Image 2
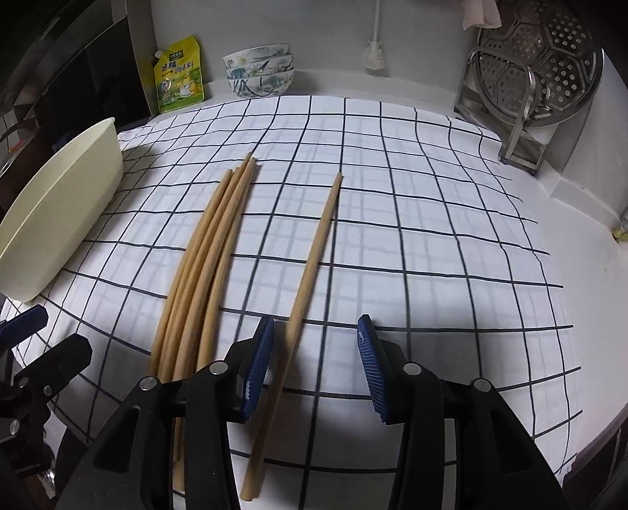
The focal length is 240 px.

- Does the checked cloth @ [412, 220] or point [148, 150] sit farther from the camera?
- point [148, 150]
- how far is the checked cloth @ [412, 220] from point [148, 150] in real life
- 368 mm
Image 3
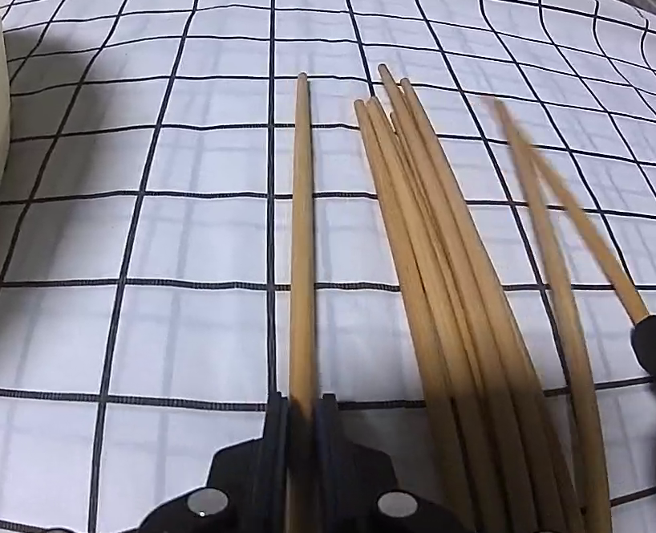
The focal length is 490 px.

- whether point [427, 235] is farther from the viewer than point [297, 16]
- no
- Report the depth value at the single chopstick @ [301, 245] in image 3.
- 161 mm
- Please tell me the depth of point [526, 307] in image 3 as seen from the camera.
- 158 mm
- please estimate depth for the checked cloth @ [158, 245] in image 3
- 157 mm
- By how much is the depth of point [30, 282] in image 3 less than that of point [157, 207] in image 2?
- 45 mm
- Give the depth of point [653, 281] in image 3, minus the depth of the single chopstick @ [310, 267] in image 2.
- 25 mm
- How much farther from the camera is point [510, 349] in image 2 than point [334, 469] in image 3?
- 27 mm
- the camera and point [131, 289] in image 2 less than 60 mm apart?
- no
